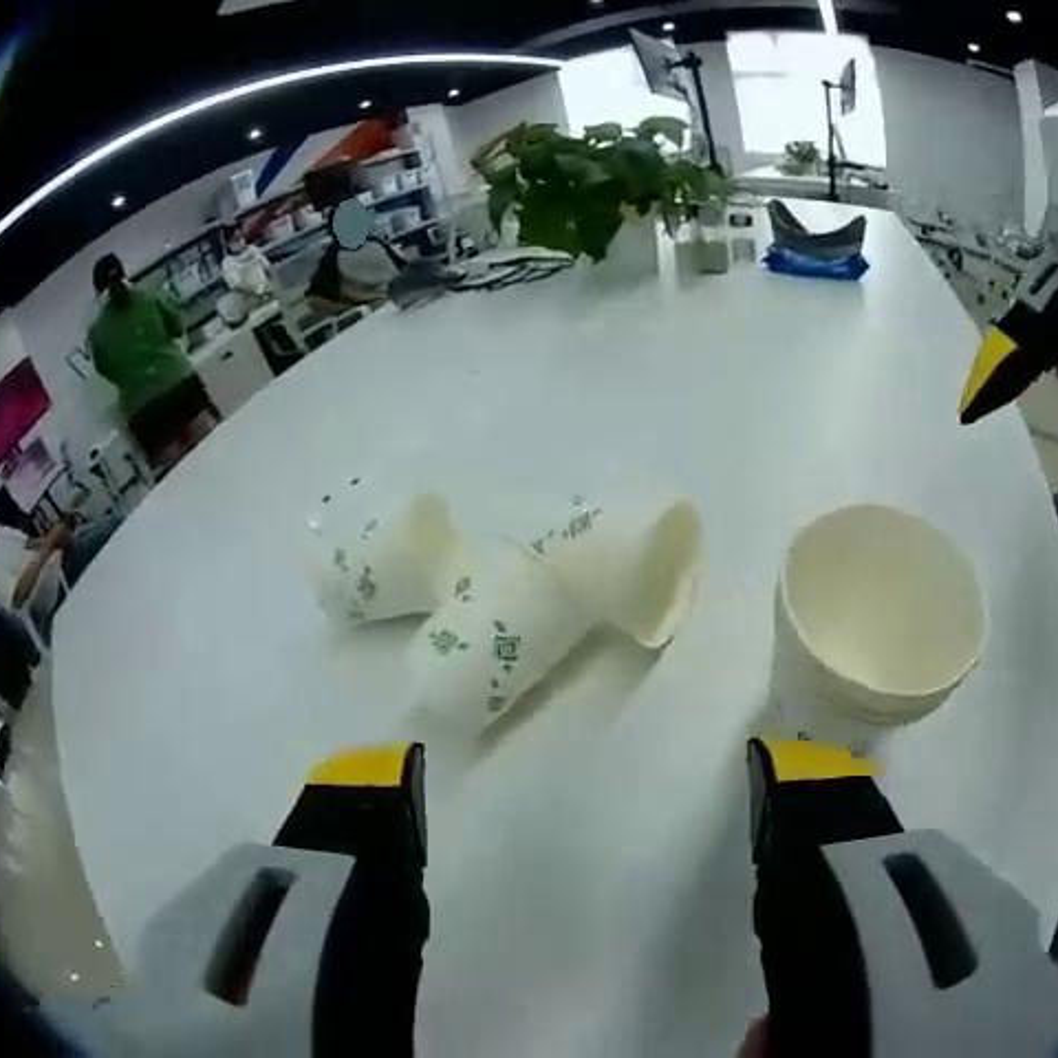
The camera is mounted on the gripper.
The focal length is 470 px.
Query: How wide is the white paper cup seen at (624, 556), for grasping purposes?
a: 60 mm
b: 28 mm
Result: a
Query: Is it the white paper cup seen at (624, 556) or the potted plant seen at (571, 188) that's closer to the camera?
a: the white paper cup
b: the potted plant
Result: a
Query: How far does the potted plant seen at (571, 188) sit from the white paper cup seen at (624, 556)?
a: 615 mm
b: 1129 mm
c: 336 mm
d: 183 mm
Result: a
